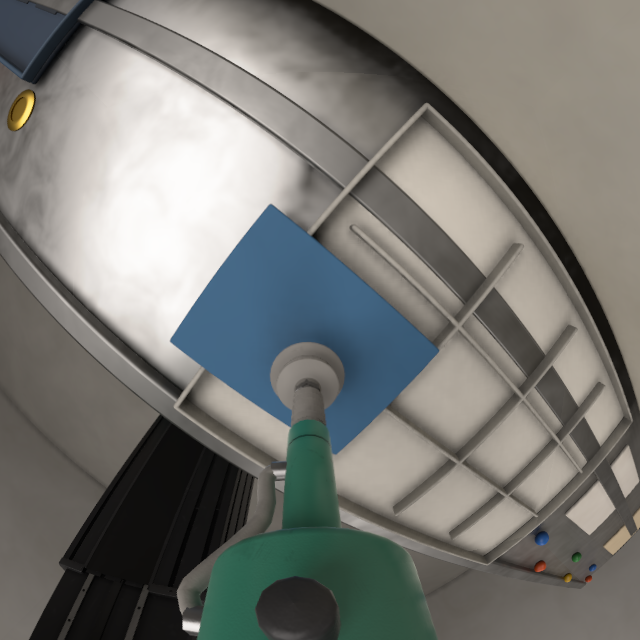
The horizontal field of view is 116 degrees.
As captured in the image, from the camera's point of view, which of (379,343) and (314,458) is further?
(379,343)

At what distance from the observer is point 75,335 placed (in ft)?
0.725

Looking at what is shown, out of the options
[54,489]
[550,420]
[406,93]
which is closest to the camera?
[406,93]

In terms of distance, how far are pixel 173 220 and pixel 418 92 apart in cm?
21.8

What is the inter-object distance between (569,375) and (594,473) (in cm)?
24.3

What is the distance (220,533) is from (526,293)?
51.4 centimetres

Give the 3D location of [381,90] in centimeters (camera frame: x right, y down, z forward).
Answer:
(4.8, -17.8, 19.7)

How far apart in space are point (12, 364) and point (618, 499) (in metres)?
2.387

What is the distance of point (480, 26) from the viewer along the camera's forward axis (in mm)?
92

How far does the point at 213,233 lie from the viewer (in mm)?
221

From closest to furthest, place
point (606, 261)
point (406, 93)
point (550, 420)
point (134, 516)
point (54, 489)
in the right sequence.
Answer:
point (606, 261)
point (406, 93)
point (550, 420)
point (134, 516)
point (54, 489)

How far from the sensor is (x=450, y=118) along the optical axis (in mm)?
203

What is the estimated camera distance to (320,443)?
0.112m

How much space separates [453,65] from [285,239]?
0.157m

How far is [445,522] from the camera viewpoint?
302mm

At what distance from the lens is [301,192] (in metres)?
0.217

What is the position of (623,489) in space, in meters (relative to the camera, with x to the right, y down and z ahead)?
(0.599, 0.335, 0.348)

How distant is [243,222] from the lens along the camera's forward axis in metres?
0.220

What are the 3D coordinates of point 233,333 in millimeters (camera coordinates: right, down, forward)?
(-59, 9, 210)

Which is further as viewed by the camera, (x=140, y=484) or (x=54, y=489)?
(x=54, y=489)

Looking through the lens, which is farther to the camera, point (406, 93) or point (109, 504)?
point (109, 504)

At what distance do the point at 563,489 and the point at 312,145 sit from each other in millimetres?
517

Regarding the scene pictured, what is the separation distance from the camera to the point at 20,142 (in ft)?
0.592
